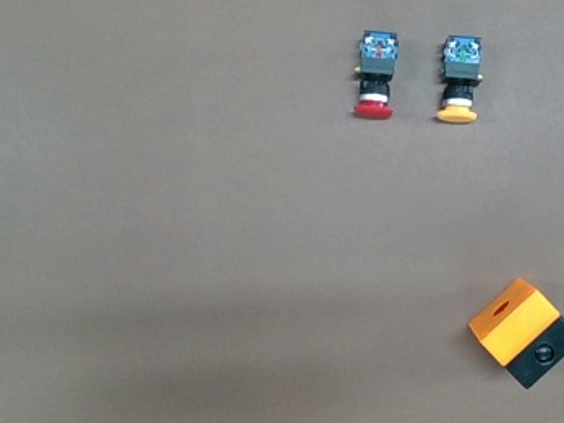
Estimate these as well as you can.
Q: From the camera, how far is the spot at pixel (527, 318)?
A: 0.547 m.
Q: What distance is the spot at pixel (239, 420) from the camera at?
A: 0.667 m.
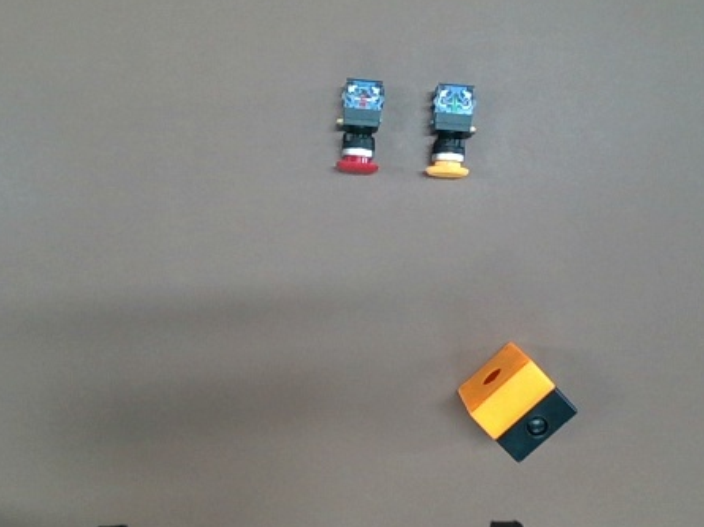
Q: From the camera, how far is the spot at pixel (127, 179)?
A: 0.582 m.
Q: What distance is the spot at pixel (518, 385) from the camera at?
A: 0.526 m.
